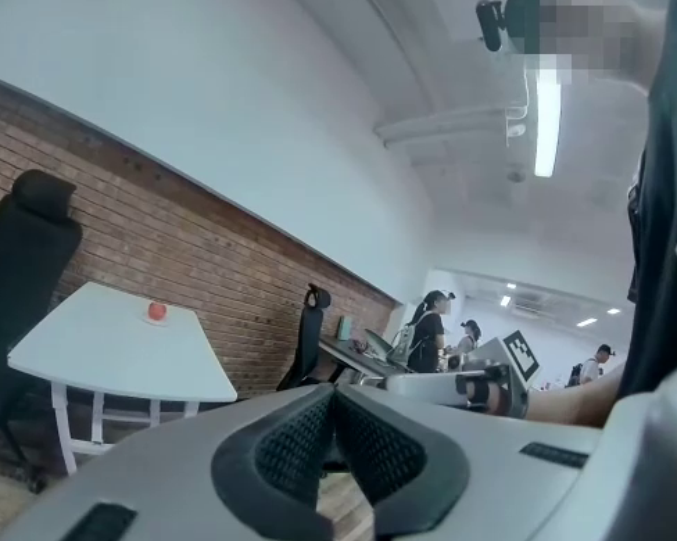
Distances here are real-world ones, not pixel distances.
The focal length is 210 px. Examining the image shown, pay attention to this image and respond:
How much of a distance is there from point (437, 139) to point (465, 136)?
0.867 ft

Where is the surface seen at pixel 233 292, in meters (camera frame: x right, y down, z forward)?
(-0.702, 0.142, 1.307)

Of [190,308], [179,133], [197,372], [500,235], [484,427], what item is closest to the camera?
[484,427]

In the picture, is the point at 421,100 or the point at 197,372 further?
the point at 421,100

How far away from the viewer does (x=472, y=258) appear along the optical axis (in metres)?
2.782

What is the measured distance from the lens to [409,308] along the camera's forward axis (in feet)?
10.171

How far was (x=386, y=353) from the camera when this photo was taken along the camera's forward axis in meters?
1.825

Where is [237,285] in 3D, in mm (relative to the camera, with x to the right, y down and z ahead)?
(-676, 96, 1322)

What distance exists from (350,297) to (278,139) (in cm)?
166.3

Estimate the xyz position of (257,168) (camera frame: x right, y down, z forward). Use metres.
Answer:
(-0.486, -0.623, 1.154)

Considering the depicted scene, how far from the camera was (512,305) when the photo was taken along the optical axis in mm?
3393

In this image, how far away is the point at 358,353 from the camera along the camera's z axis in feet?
5.960

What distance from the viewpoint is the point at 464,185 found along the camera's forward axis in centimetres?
265.4

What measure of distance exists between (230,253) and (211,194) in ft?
1.254

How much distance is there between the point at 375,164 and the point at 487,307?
360.0 cm

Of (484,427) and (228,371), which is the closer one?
(484,427)

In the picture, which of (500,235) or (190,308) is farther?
(500,235)

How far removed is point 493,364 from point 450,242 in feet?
10.793

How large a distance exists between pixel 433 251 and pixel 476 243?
2.161 feet

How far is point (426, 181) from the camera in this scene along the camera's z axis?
2810 mm

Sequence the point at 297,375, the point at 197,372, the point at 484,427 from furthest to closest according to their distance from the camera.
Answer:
the point at 297,375
the point at 197,372
the point at 484,427

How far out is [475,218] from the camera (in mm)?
2895

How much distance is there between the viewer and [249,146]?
3.552ft
